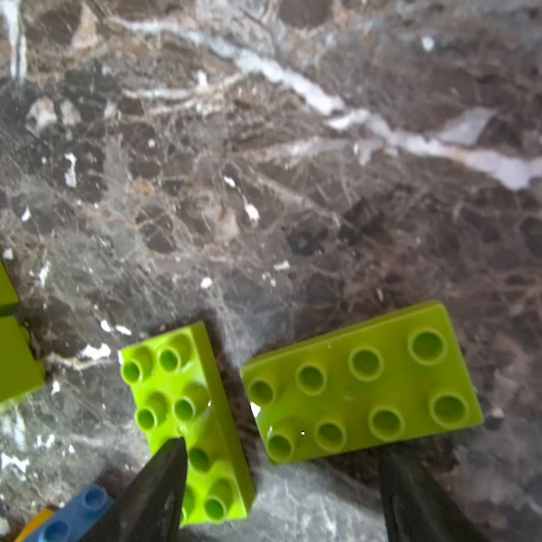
If the gripper were lined up over the lime brick located at <372, 385> but meant to reach the blue brick located at <71, 522>, which way should it shift in the image, left or right?
1. right 2. left
Answer: 2
Of the lime brick located at <372, 385> or the blue brick located at <71, 522>, which would a left-moving sweep hit last?
1. the blue brick 2. the lime brick
Answer: 1
